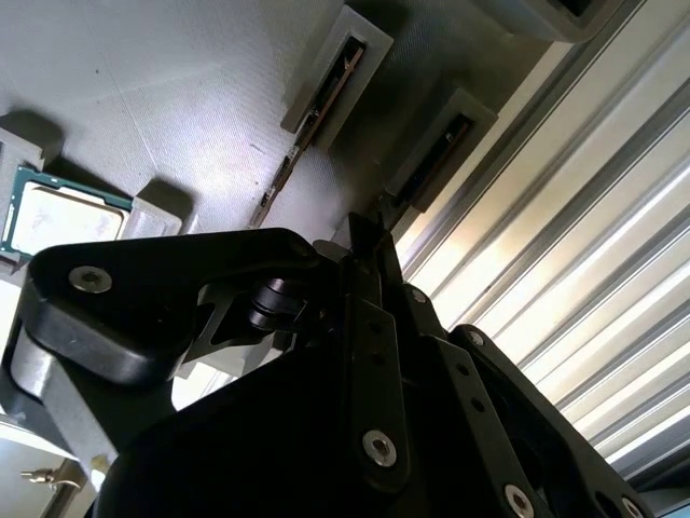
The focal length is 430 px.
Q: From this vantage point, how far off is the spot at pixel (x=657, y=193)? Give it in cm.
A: 16.0 cm
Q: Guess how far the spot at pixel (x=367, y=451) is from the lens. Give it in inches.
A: 2.4 in
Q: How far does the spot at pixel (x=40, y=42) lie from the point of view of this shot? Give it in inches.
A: 5.0 in
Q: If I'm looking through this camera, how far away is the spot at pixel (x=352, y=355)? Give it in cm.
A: 7.7 cm
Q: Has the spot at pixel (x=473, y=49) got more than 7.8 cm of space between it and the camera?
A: Yes
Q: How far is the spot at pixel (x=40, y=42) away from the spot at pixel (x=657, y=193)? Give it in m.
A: 0.217 m
